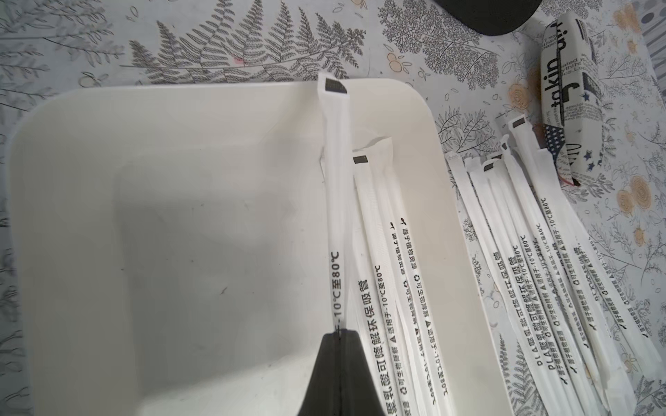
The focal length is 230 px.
Quick check: how far is the storage box at pixel x=180, y=251 from the point at x=366, y=323?

0.111m.

What depth would a depth sensor at the camera report for the storage box at pixel x=180, y=251?

0.123m.

How far is the point at x=366, y=323 from me, looking through this camera?

0.144m.

